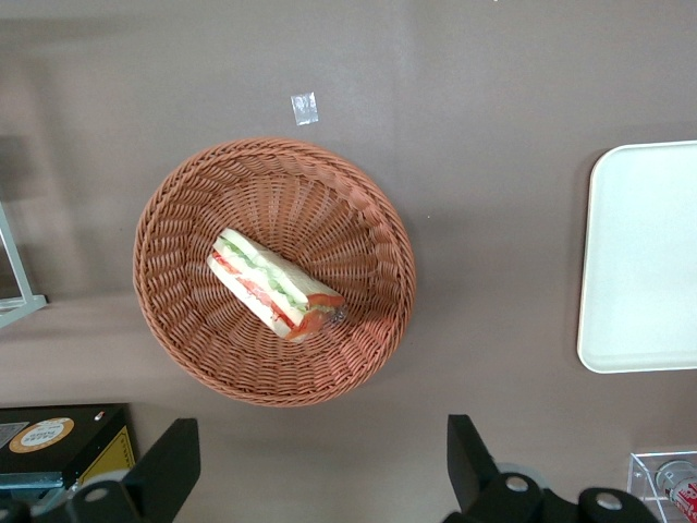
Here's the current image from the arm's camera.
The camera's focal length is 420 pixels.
camera-to-sandwich at pixel column 273, row 286 distance: 397 mm.
camera range to the surface at column 327, row 333: 505 mm.
camera range to the cream-beige tray at pixel column 643, row 263: 477 mm.
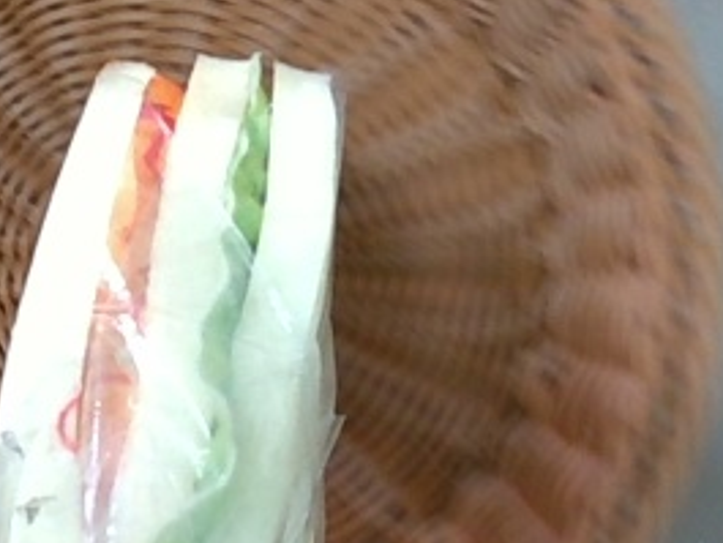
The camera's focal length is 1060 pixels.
camera-to-surface at column 55, row 380 distance: 165 mm.
camera range to the sandwich at pixel column 170, row 424: 159 mm.
camera range to the surface at column 405, row 25: 301 mm.
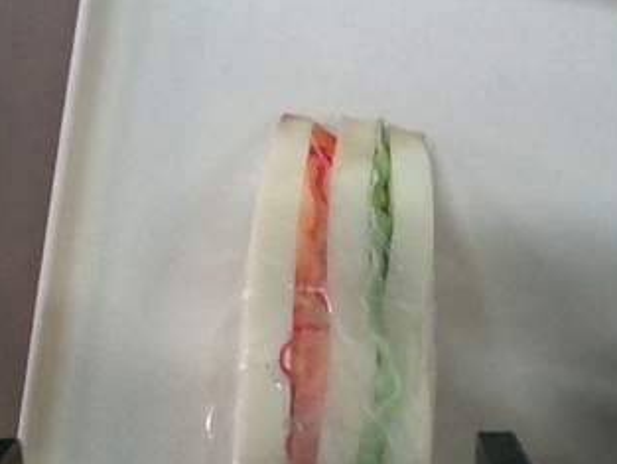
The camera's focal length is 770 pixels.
camera-to-sandwich at pixel column 334, row 372 distance: 187 mm.
camera range to the surface at column 574, row 107: 226 mm.
camera range to the surface at column 2, row 232: 271 mm.
